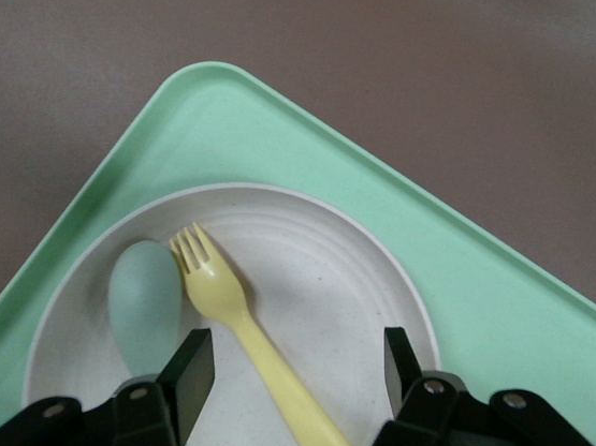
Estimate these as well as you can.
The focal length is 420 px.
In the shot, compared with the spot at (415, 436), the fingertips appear higher.
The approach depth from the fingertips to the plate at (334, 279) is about 6.3cm.
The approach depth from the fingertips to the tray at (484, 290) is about 6.7cm.
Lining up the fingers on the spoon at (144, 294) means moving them 7.5cm to the left and 0.8cm up.
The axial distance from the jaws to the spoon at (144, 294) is 3.5cm.
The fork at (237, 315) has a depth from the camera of 21.2cm.
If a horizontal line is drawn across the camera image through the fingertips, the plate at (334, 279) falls above it.
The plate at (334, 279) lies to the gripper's right.
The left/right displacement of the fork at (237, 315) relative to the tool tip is 3.4cm to the left.
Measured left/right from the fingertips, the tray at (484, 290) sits 10.0cm to the right.
